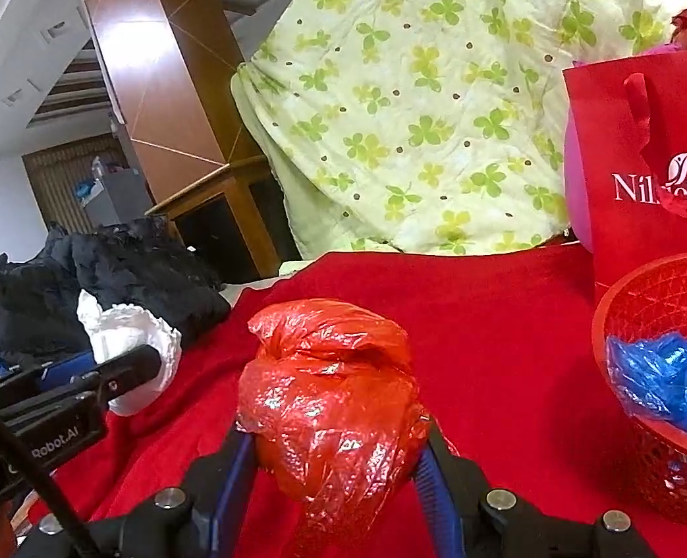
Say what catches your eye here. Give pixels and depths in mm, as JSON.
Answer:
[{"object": "blue bag", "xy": [665, 383], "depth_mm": 171}, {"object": "red bag", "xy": [328, 396], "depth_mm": 98}]

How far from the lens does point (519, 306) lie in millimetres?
606

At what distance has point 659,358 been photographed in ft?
0.620

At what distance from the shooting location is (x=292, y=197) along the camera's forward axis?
1.351 metres

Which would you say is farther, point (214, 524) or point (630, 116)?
point (630, 116)

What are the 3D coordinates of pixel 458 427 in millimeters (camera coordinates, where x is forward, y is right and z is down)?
(413, 129, 162)

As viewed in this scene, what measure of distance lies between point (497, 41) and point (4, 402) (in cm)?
123.0

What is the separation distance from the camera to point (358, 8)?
106.3 cm

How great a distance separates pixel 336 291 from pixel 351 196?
0.351 meters

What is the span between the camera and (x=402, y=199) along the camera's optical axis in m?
1.105

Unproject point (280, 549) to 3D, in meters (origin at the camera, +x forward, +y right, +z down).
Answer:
(0.328, -0.060, 0.263)

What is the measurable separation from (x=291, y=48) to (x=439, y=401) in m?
1.214

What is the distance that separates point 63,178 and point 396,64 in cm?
451.9

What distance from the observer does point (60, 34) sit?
219.5cm

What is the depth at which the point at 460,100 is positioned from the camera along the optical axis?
1044 mm

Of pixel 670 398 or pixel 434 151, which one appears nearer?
pixel 670 398

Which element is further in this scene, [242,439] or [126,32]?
[126,32]

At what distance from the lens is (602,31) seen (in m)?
0.545
